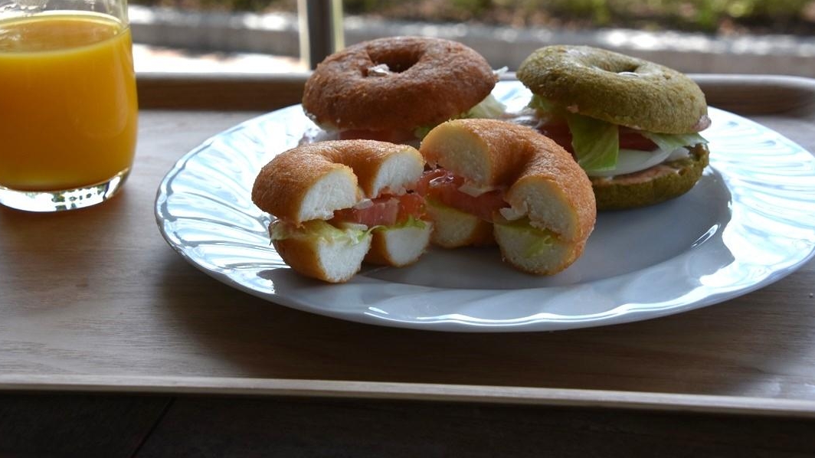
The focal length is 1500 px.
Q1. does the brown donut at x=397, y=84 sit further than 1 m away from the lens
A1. no

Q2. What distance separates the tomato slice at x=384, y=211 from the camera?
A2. 0.56 m

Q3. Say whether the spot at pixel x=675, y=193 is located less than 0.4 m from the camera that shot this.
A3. no

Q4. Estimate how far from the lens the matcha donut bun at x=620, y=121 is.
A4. 0.60 m

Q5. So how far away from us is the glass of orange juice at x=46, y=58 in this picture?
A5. 0.60 m

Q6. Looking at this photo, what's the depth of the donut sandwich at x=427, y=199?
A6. 0.58 m

